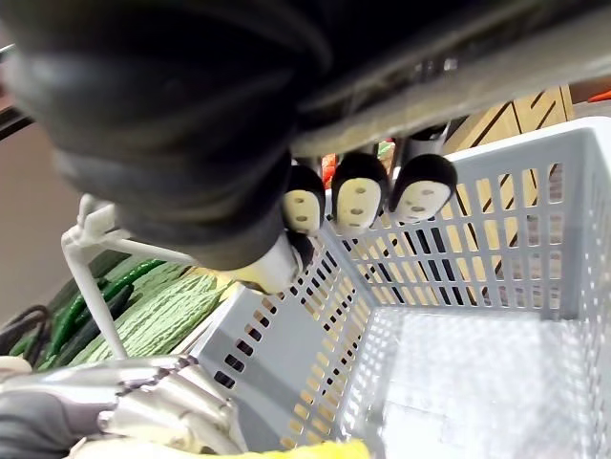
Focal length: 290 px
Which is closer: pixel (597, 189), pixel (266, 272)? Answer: Pixel (266, 272).
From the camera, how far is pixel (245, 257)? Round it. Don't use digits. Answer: Eight centimetres.
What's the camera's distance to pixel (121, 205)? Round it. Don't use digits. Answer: Six centimetres.
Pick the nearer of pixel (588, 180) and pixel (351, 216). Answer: Pixel (351, 216).
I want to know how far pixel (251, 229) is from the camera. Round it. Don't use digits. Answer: Seven centimetres.
